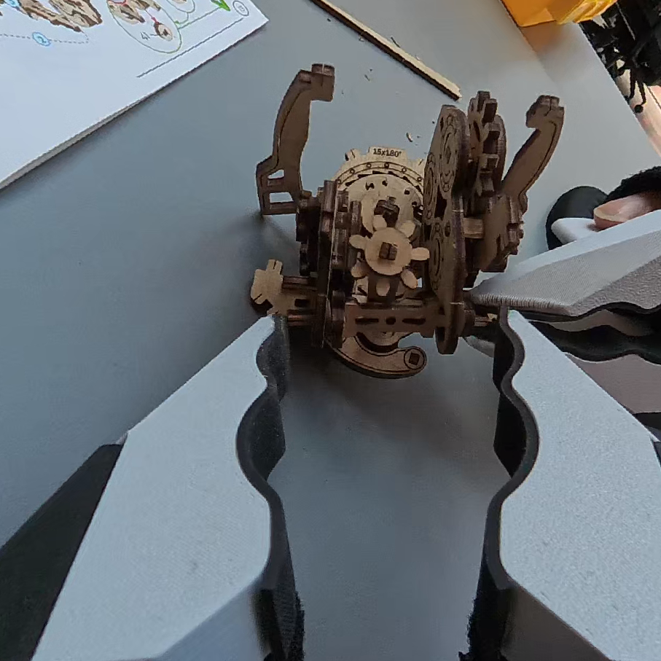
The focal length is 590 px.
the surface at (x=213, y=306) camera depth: 0.163 meters.
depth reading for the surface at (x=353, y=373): 0.185 meters.
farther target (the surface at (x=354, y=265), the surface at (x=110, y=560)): The surface at (x=354, y=265).
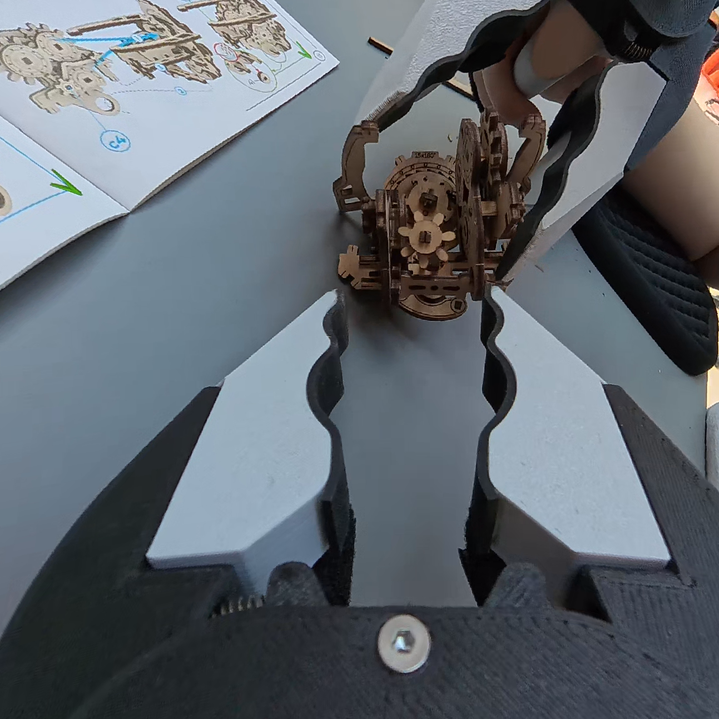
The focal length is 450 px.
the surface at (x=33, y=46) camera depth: 0.152 meters.
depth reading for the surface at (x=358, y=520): 0.151 meters.
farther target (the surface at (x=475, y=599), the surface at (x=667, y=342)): The surface at (x=667, y=342).
